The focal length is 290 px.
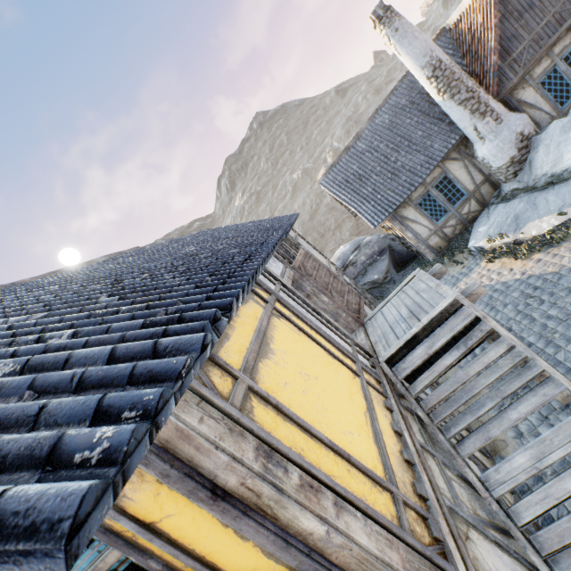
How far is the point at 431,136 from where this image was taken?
1109 centimetres

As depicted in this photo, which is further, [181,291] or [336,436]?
[336,436]

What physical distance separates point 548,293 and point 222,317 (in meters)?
8.52

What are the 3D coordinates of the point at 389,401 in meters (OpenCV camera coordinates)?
(1.56, 1.74, 4.29)

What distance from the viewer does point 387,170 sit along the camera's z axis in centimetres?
1186

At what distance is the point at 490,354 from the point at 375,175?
980 cm

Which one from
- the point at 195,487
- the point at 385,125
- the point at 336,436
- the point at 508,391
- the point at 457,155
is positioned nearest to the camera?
the point at 195,487

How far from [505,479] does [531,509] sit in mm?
336

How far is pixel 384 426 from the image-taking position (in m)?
3.57

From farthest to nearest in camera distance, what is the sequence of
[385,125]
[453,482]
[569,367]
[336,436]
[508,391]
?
[385,125] > [569,367] > [508,391] > [453,482] > [336,436]

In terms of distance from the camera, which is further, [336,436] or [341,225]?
[341,225]

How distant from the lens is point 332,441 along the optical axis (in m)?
2.55

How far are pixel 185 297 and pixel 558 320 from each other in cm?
800

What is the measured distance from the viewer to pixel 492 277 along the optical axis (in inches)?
351

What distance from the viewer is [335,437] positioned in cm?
269

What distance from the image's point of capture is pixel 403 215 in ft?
38.9

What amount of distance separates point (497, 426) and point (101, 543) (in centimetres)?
454

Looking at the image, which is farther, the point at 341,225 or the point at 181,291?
the point at 341,225

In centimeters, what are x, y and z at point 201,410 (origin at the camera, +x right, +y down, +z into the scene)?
(-56, 83, 189)

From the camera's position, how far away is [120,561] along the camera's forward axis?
208 centimetres

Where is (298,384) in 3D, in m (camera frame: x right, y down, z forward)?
(0.13, 1.03, 2.98)

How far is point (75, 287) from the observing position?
11.8ft

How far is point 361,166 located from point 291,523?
42.9 ft
